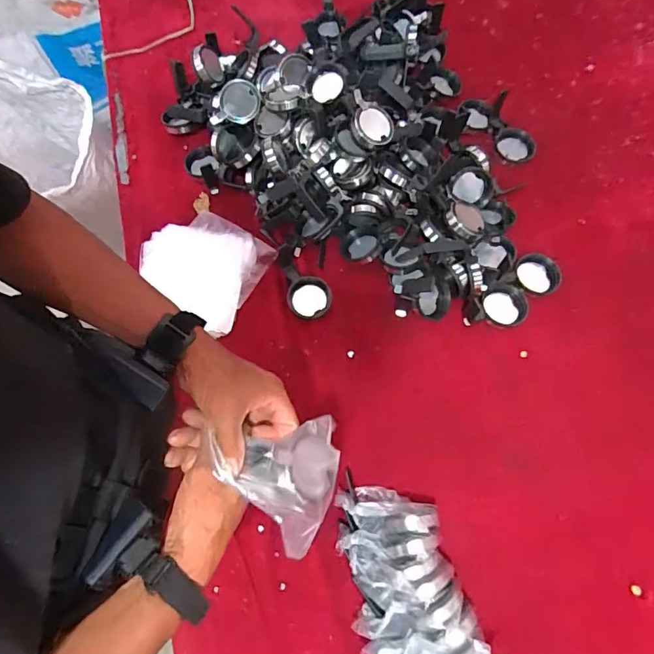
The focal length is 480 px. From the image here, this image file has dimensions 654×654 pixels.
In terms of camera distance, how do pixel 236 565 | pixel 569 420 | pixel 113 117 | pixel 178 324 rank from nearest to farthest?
pixel 178 324
pixel 236 565
pixel 569 420
pixel 113 117

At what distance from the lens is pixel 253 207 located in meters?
0.85

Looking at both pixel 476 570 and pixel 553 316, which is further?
pixel 553 316

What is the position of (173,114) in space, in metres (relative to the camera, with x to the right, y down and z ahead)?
(-0.296, -0.408, 0.877)

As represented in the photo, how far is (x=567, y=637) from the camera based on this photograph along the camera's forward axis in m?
0.67

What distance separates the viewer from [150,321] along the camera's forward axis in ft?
1.46

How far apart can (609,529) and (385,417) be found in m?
0.33

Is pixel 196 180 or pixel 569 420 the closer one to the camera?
pixel 569 420

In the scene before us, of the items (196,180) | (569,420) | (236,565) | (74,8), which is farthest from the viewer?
(74,8)

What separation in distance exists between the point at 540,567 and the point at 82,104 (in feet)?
3.77

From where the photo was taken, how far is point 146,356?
45.2cm

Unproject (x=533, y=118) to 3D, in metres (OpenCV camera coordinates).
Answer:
(0.398, -0.406, 0.940)

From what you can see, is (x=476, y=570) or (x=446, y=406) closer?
(x=476, y=570)

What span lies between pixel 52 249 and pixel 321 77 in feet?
1.99

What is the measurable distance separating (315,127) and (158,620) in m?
0.73

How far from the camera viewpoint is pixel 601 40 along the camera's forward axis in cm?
102.2

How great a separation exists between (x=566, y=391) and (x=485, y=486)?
0.638ft

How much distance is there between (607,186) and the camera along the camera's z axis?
0.90 m

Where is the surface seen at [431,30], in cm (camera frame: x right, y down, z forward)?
(20.8, -60.0, 95.2)

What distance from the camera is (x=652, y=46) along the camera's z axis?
1.03m

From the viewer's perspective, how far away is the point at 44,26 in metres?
1.28

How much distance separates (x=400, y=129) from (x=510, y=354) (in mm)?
421

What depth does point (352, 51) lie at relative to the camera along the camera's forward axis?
88.7 cm
